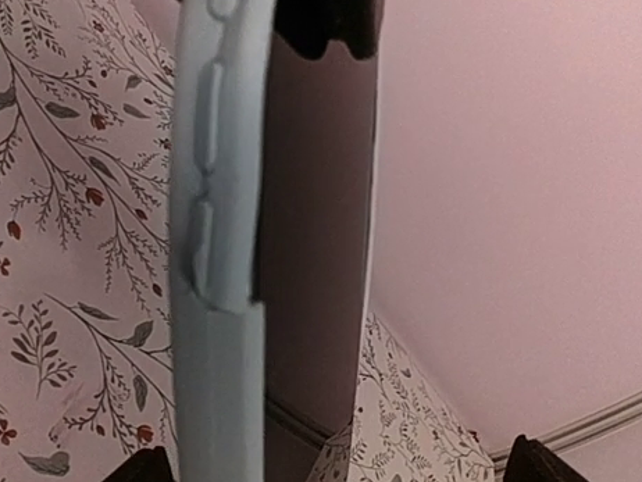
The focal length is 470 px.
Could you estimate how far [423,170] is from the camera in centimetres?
51.7

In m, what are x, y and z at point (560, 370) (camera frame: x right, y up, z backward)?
(0.348, -0.190, -0.614)

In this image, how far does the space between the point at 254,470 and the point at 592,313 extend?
2.080 feet

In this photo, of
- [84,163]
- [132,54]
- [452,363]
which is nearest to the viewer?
[84,163]

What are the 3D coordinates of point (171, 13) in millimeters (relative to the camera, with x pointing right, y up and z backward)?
(-171, 257, -477)

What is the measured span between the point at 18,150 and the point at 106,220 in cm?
7.9

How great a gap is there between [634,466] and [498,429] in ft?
0.766

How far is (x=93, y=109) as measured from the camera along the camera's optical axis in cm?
34.5

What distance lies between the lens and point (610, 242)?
51.0 centimetres

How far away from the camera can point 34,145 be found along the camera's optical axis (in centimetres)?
27.9

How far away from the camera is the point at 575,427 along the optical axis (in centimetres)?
65.3

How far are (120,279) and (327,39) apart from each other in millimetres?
274

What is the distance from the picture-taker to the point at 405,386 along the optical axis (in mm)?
561

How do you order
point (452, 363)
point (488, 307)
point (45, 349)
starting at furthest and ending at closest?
point (452, 363) > point (488, 307) > point (45, 349)

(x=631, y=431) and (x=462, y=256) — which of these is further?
(x=631, y=431)

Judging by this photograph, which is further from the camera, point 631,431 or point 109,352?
point 631,431

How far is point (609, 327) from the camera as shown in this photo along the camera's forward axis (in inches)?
22.25

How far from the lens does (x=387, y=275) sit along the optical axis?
1.935ft

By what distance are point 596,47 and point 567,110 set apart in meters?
0.077

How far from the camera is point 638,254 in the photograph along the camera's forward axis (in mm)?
509

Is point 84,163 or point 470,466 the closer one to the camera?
point 84,163

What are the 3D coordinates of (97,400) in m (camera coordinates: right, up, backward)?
(-0.127, -0.091, -0.240)

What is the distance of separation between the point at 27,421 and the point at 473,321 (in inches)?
20.99
